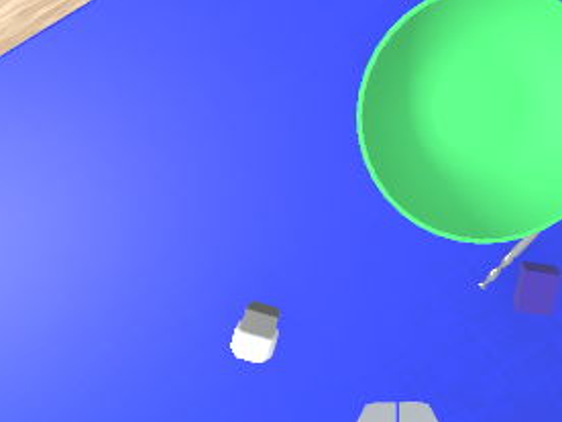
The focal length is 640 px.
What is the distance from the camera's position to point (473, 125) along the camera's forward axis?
15.75 inches

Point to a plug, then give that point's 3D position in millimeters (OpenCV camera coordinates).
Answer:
(257,333), at (-12, 84, 462)

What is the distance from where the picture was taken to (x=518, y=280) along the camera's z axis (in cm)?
43.0

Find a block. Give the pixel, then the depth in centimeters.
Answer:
[536, 288], 41.4 centimeters

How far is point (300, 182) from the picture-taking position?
17.30 inches

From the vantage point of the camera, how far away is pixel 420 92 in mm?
399

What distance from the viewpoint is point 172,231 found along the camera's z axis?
46.8 cm

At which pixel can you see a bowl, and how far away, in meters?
(487, 113), 0.396 meters

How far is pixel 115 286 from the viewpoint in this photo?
0.490 metres
